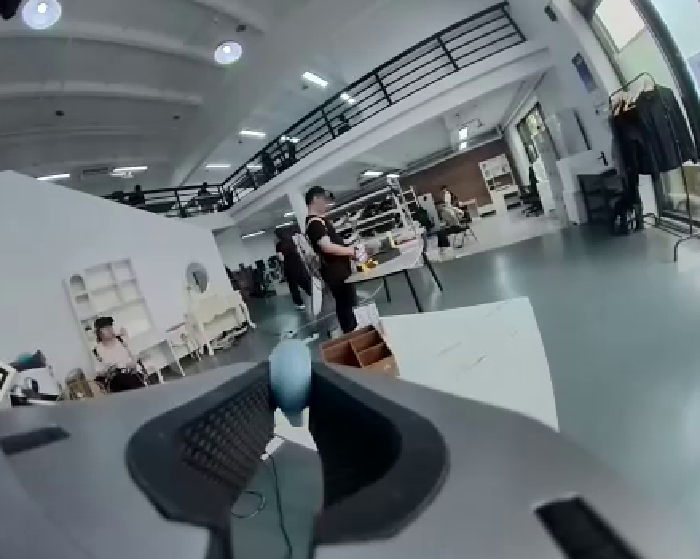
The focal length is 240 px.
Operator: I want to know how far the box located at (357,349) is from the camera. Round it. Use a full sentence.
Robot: Relative to the camera, the box located at (357,349) sits at a depth of 0.8 m.
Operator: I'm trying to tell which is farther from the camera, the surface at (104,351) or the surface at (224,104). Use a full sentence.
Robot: Of the two, the surface at (104,351) and the surface at (224,104), the farther is the surface at (224,104).
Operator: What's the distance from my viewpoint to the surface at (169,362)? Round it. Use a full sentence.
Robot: In this image, the depth of the surface at (169,362) is roughly 3.0 m.
